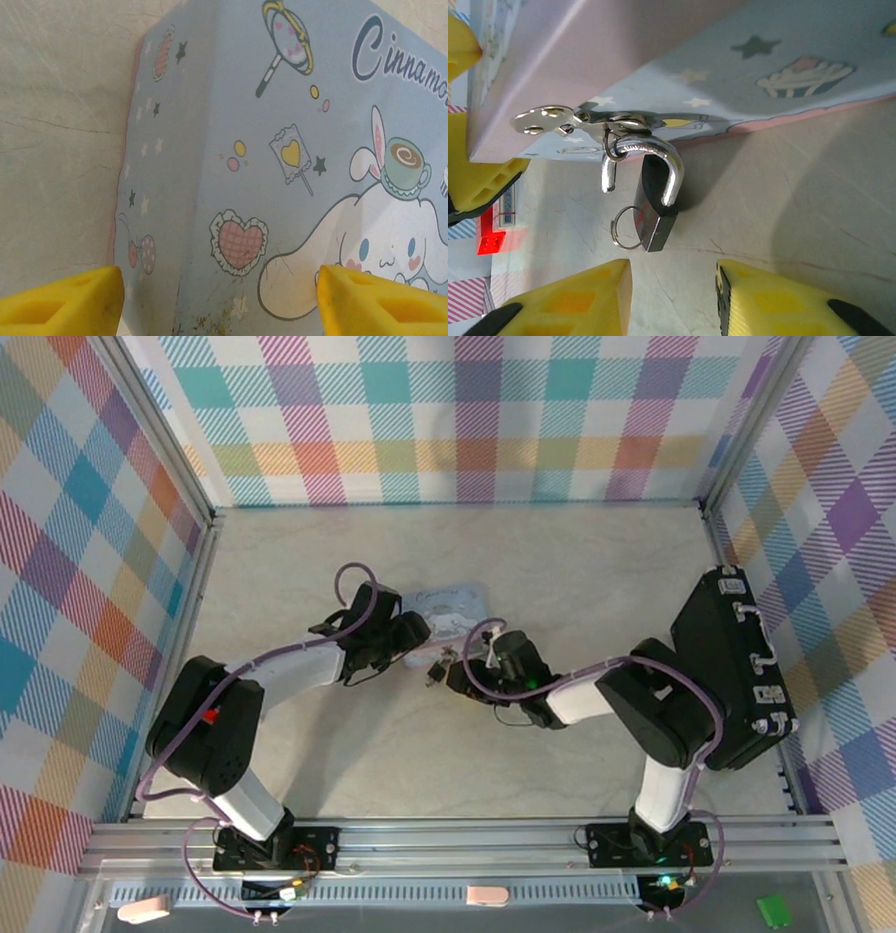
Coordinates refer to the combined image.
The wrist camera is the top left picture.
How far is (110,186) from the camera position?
128 mm

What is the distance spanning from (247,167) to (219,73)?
0.083ft

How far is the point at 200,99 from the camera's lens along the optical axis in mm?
78

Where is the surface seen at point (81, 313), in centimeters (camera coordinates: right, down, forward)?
(-3.2, 3.3, 6.6)

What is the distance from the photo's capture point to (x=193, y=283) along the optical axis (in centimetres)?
7.4

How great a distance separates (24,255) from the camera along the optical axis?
112 millimetres

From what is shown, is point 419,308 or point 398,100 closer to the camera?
point 419,308

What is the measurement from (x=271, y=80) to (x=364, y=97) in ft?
0.129

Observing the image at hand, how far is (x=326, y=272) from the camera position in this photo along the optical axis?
8.6 centimetres

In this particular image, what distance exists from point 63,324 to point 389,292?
0.241 ft

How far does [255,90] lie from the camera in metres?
0.080

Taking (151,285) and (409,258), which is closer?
(151,285)

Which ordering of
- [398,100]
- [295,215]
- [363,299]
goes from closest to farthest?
[363,299] < [295,215] < [398,100]

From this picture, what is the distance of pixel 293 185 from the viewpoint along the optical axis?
8.8 centimetres

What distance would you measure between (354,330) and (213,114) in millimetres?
62

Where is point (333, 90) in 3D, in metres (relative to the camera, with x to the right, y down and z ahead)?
(0.034, -0.024, 0.094)

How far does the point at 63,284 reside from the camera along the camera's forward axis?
0.248 ft
